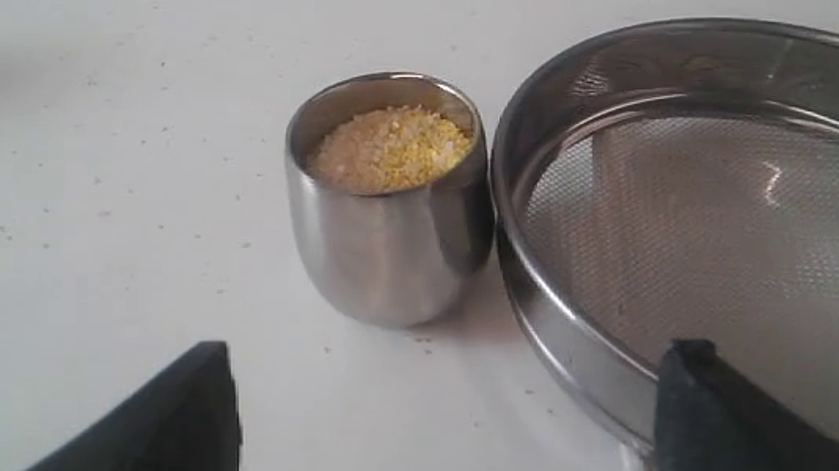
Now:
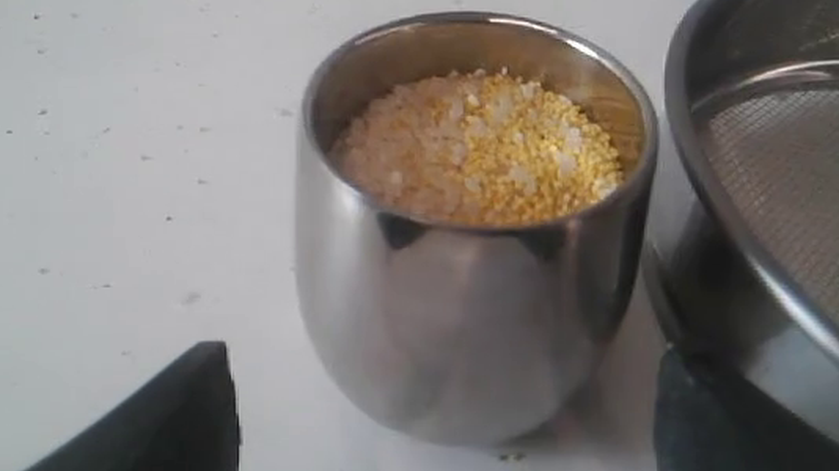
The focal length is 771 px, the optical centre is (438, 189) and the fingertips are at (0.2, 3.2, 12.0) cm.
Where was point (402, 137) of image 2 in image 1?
[349, 146]
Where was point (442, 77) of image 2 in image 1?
[382, 110]
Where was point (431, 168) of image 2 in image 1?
[360, 164]
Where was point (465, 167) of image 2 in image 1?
[381, 163]
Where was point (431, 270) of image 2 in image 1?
[347, 222]
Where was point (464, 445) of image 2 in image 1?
[393, 330]
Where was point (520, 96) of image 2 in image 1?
[425, 122]
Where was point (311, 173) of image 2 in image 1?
[290, 168]
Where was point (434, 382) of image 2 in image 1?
[362, 286]
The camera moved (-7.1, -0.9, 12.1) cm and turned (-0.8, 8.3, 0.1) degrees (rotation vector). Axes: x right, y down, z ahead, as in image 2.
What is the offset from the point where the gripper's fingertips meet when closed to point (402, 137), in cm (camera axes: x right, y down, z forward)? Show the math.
Same point in image 1: (349, 146)
Lens distortion: small
Corrected for the turn = (349, 146) rotated by (0.8, -8.3, -0.1) degrees = (233, 134)
Disparity in x = 233 - 402 = -169 px
Pixels from centre = 233 - 438 = -205 px
Depth = (focal length · move right - pixels from centre · move ahead) / disparity = (771 · (-7.1) - (-205) · 12.1) / (-169) = (-5474.1 - (-2480.5)) / (-169) = -2993.6 / (-169) = 17.7 cm
Right of the camera = (x - centre x) · depth / focal length = (402 - 438) · 17.7 / 771 = -0.8 cm
Down from the camera = (y - centre y) · depth / focal length = (137 - 189) · 17.7 / 771 = -1.2 cm
From the fingertips = (right, down, depth) - fingertips = (-0.8, -1.2, 17.7) - (0.2, 3.2, 12.0) = (-1.0, -4.4, 5.7) cm
Is that point where the fingertips would close? no
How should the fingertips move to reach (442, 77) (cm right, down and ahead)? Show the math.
Same point in image 1: (382, 110)
Lens distortion: small
Corrected for the turn = (382, 110) rotated by (0.8, -8.3, -0.1) degrees = (267, 97)
Disparity in x = 267 - 442 = -175 px
Pixels from centre = 267 - 438 = -171 px
Depth = (focal length · move right - pixels from centre · move ahead) / disparity = (771 · (-7.1) - (-171) · 12.1) / (-175) = (-5474.1 - (-2069.1)) / (-175) = -3405 / (-175) = 19.5 cm
Right of the camera = (x - centre x) · depth / focal length = (442 - 438) · 19.5 / 771 = 0.1 cm
Down from the camera = (y - centre y) · depth / focal length = (77 - 189) · 19.5 / 771 = -2.8 cm
From the fingertips = (right, down, depth) - fingertips = (0.1, -2.8, 19.5) - (0.2, 3.2, 12.0) = (-0.1, -6.0, 7.5) cm
Is that point where the fingertips would close? no
